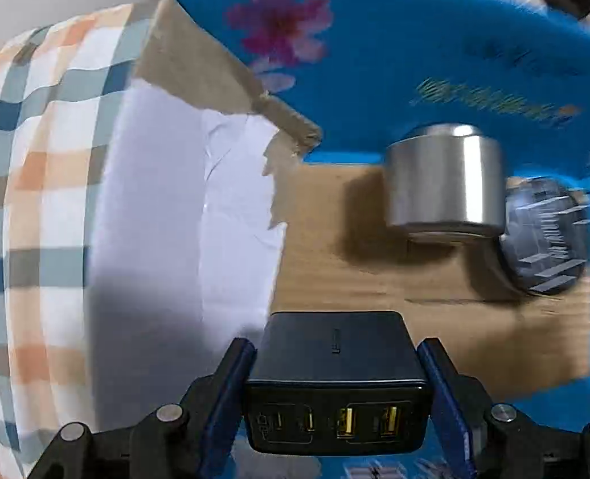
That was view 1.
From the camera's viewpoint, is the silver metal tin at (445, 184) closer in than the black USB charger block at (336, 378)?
No.
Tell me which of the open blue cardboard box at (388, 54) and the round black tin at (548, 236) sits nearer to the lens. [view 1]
The open blue cardboard box.
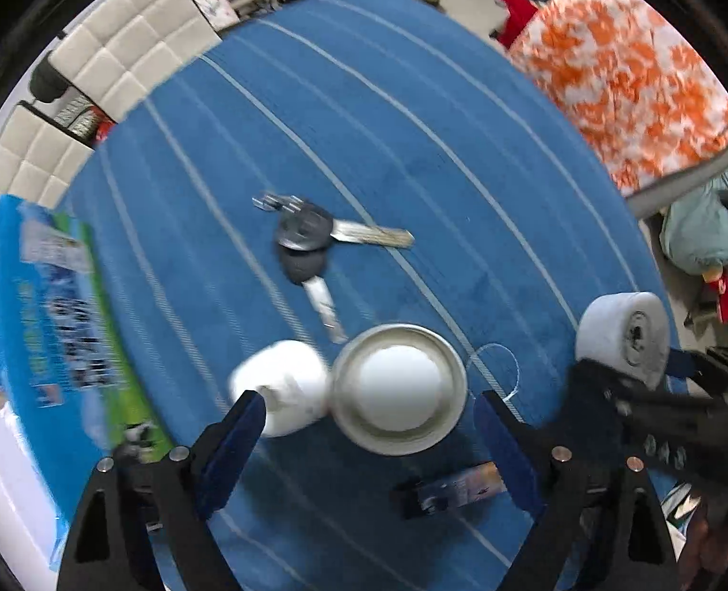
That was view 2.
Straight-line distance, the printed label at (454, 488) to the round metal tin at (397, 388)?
8.0 cm.
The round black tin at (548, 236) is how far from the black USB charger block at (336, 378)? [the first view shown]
16.1 cm.
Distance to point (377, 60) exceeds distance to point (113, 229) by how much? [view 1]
3.7 cm.
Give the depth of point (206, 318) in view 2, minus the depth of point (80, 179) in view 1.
-5.1 cm.
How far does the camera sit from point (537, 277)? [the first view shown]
16.6 cm.
